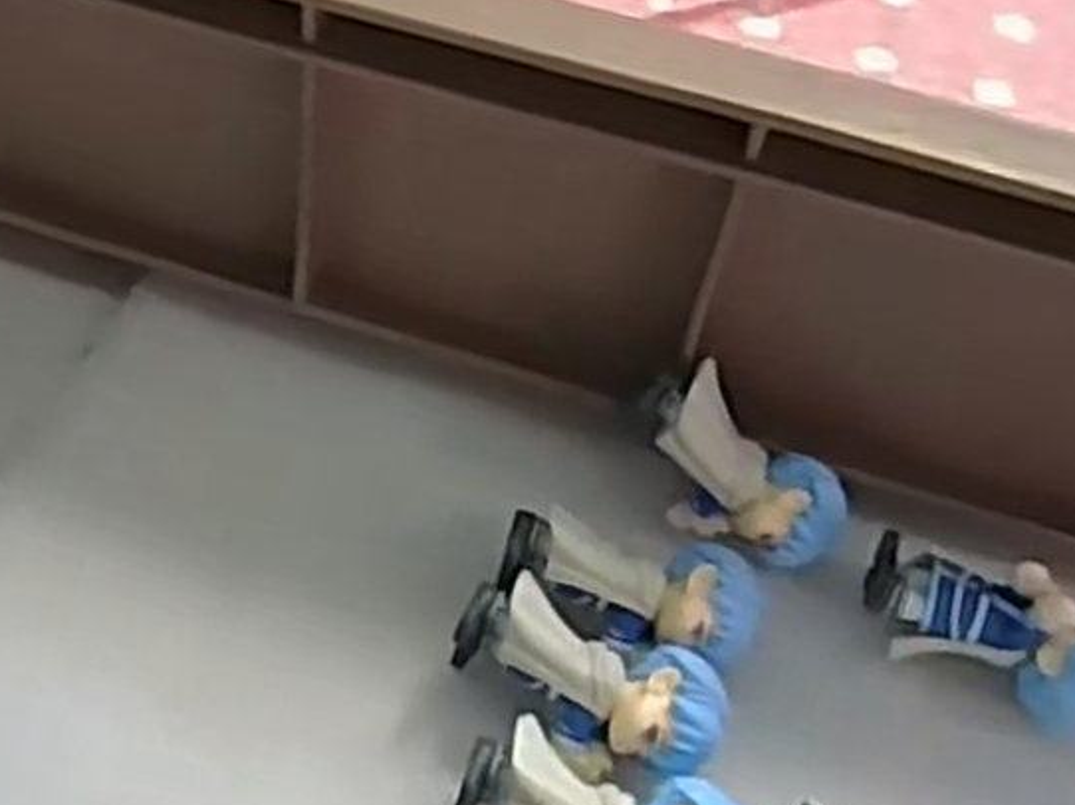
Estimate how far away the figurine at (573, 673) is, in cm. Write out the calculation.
Edges: (459, 620), (717, 746)
Actual size ≈ 6.6 cm
Apparent size = √((717 − 459)² + (746 − 620)²) = 287 px
Focal length ≈ 1500 px
Distance from the camera = focal length × actual size / apparent size = 1500 × 6.6 / 287 = 34.5 cm
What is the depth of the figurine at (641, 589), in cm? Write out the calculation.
Edges: (504, 544), (760, 621)
Actual size ≈ 6.3 cm
Apparent size = √((760 − 504)² + (621 − 544)²) = 267 px
Distance from the camera = focal length × actual size / apparent size = 1500 × 6.3 / 267 = 35.4 cm
